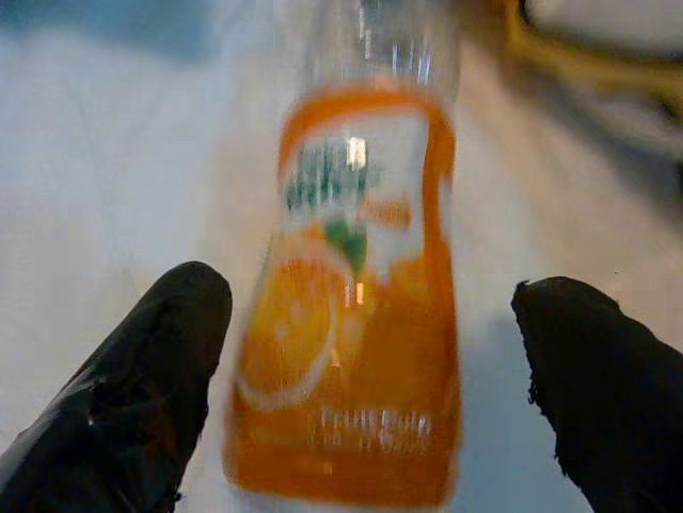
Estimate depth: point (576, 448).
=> around 7.5 centimeters
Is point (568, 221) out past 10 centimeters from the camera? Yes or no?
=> yes
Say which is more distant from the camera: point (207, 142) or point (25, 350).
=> point (207, 142)
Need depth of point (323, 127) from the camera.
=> around 12.1 centimeters
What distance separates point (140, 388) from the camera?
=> around 6.3 centimeters
